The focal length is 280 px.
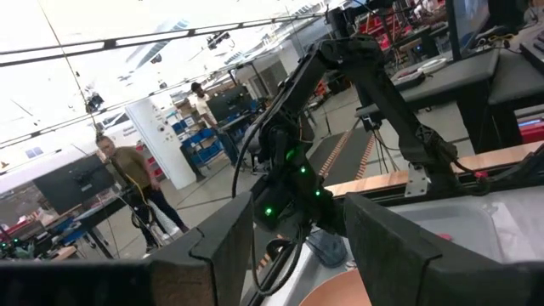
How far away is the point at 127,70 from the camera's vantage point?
5.151m

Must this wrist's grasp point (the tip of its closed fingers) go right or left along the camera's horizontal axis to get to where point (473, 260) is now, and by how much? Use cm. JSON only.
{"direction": "right", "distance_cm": 3.1}

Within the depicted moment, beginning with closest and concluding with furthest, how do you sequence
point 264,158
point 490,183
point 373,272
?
point 373,272 → point 264,158 → point 490,183

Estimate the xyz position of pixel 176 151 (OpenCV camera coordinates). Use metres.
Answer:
(-2.001, -0.083, 5.608)

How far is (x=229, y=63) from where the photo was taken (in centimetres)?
568.9

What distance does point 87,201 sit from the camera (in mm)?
3152

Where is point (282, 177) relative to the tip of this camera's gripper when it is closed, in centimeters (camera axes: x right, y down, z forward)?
(0.3, 1.4, 32.1)

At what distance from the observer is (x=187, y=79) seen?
5519 mm

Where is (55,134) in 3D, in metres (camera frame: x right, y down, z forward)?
(-3.755, -0.362, 4.670)

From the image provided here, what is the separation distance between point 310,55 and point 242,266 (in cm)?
44.1

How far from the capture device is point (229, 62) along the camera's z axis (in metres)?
5.688

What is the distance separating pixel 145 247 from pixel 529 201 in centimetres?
393.5

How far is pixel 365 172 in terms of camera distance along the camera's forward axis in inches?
110.75

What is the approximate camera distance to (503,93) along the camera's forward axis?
2.670 feet

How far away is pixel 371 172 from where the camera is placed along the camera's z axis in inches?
107.99

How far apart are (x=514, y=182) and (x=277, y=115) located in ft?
1.694

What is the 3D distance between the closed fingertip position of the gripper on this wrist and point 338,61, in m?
0.429

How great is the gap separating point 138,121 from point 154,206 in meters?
2.424

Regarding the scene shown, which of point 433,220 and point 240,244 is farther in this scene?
point 433,220

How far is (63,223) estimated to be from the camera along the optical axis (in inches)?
132.96

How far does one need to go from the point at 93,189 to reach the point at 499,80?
11.966 ft

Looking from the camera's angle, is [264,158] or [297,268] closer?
[264,158]

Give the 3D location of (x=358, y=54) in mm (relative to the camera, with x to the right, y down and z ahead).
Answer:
(152, -183, 496)

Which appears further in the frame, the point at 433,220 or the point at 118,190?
the point at 118,190

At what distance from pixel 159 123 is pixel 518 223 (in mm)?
5689

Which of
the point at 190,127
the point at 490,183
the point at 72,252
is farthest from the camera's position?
the point at 190,127

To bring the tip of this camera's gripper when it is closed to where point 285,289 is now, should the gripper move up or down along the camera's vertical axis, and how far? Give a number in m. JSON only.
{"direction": "down", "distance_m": 0.287}
